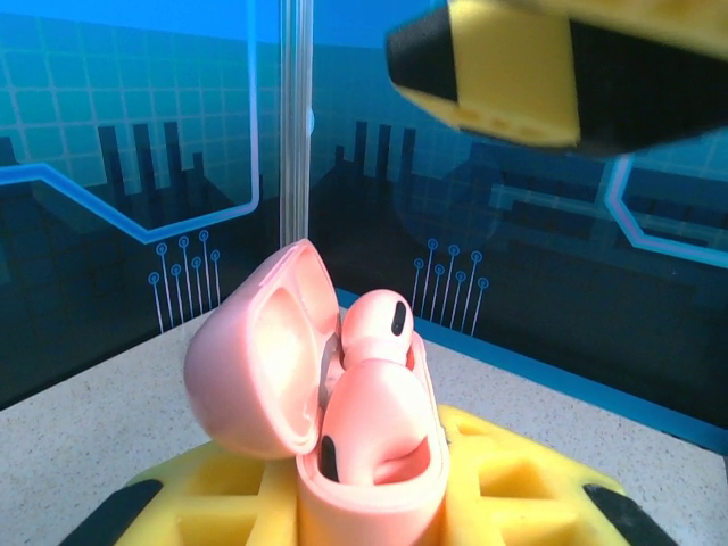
Need the farther of the pink charging case located at (369, 513) and the point at (606, 29) from the camera.
Answer: the point at (606, 29)
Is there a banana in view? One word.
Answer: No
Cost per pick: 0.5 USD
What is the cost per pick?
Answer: 0.5 USD
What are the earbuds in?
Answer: a pink case
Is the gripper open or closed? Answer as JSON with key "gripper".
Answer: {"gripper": "open"}
